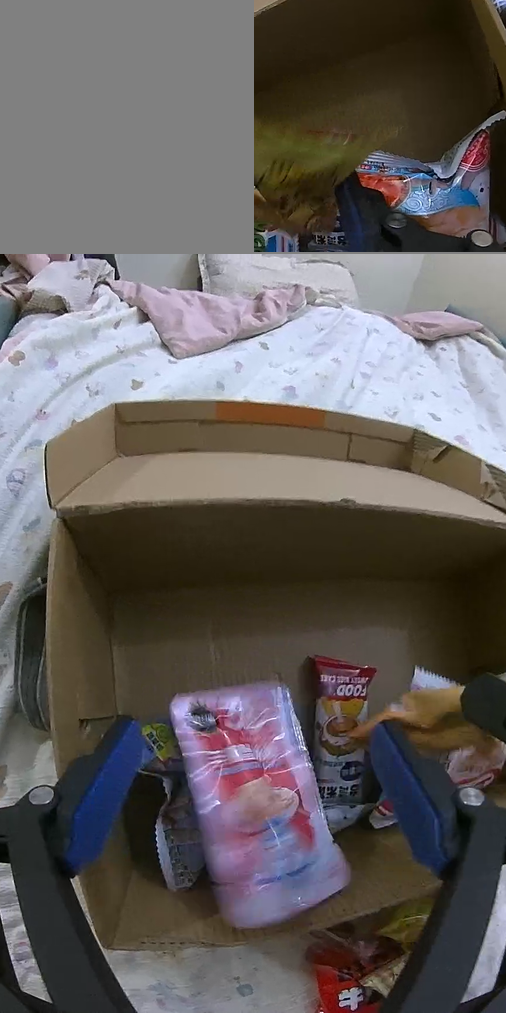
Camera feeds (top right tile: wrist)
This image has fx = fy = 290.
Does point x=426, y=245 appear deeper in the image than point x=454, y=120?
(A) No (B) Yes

A

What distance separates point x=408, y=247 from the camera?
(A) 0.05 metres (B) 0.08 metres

B

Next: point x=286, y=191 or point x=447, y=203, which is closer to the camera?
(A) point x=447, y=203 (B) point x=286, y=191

B

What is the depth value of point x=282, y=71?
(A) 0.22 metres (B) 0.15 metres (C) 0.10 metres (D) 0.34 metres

A

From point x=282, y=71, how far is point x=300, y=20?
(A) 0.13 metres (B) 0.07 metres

B

